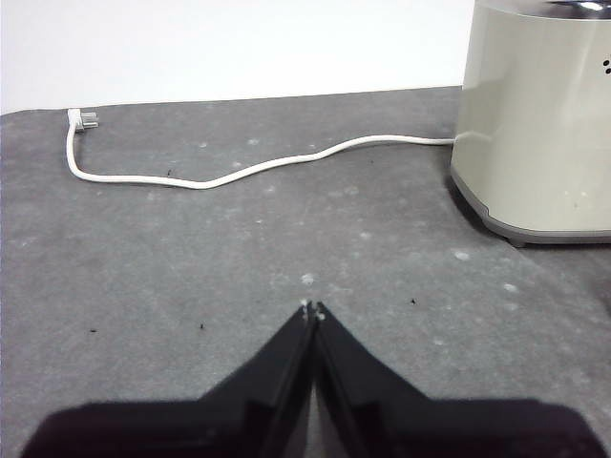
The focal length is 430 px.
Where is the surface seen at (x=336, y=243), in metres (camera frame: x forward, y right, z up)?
(0.362, 0.020, -0.012)

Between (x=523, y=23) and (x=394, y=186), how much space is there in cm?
19.3

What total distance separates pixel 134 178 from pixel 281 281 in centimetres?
23.1

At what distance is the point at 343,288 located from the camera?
314mm

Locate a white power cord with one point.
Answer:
(250, 171)

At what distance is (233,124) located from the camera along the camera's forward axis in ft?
1.996

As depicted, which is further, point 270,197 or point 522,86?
point 270,197

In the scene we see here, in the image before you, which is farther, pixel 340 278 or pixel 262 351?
pixel 340 278

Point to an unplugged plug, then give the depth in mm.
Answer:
(79, 120), 594 mm

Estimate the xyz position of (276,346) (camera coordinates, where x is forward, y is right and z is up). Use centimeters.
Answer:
(10.1, -0.8, -2.7)

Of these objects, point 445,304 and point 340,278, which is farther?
point 340,278

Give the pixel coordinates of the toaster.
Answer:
(535, 124)

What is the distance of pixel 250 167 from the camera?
49.2 centimetres

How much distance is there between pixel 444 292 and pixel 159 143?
412 millimetres

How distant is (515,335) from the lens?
0.274m

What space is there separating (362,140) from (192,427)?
498 millimetres

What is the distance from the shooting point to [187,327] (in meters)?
0.287

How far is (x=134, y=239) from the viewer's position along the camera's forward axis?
0.374 m

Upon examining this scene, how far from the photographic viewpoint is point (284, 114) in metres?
0.638

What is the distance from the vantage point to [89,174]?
1.539ft
